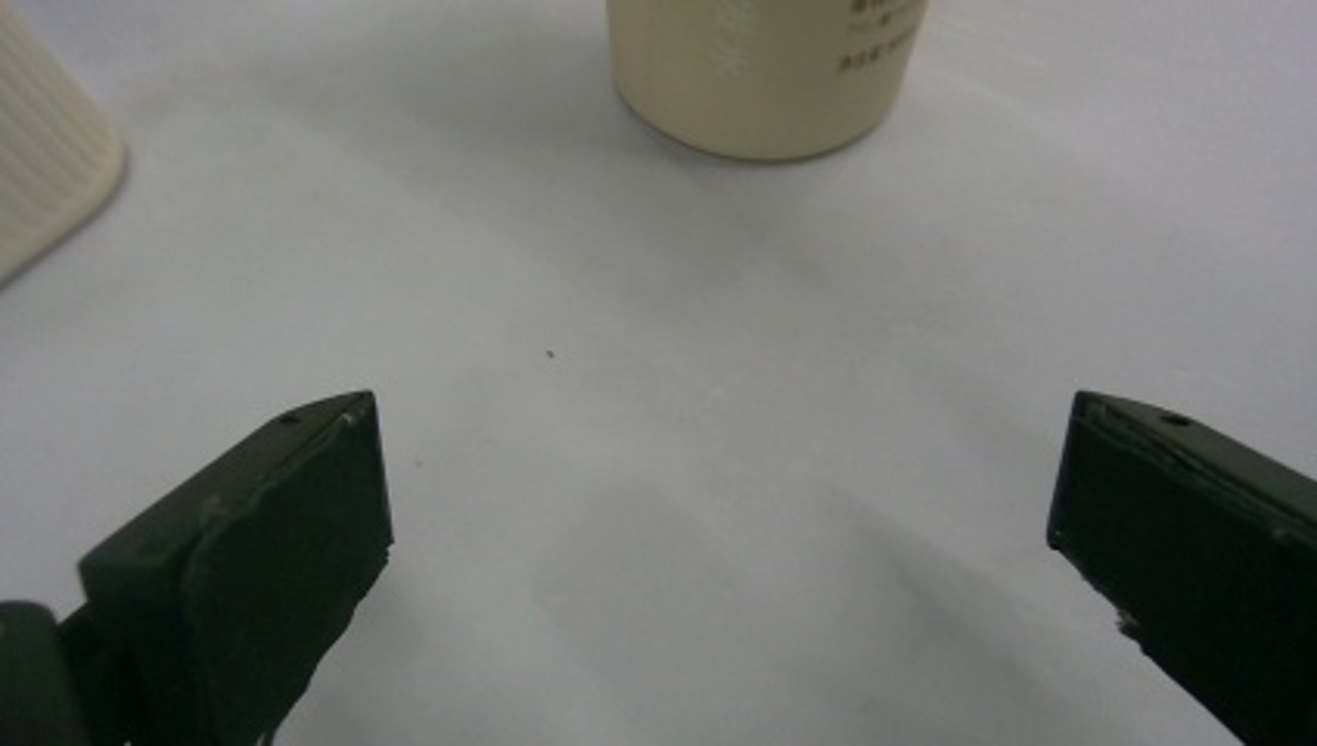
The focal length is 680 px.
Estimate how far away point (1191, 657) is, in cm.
6.9
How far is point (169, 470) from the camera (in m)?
0.131
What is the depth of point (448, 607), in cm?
11.8
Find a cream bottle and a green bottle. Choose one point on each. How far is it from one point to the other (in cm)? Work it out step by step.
Cream bottle: at (48, 147), depth ≈ 15.8 cm
Green bottle: at (762, 73), depth ≈ 14.6 cm
Difference across the image ≈ 16.7 cm
Depth difference = 15.8 − 14.6 = 1.2 cm
Straight-line distance = √(difference across the image² + depth difference²) = √(16.7² + 1.2²) = 16.7 cm
